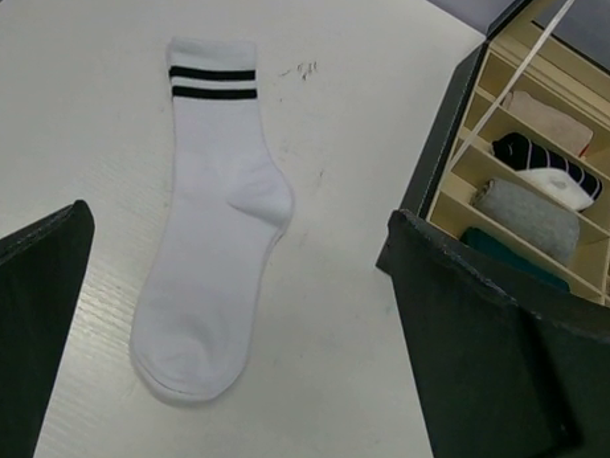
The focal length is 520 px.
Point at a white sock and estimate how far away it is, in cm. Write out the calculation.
Location: (232, 200)
Edge pixels: (195, 399), (241, 42)
Size in the image = √((241 − 195)² + (399 − 42)²) = 360 px
Actual size ≈ 28.7 cm
Distance = focal length × actual size / size in the image = 520 × 28.7 / 360 = 41.5 cm
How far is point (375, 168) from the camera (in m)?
0.453
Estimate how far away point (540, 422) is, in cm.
6.9
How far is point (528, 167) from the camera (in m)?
0.450
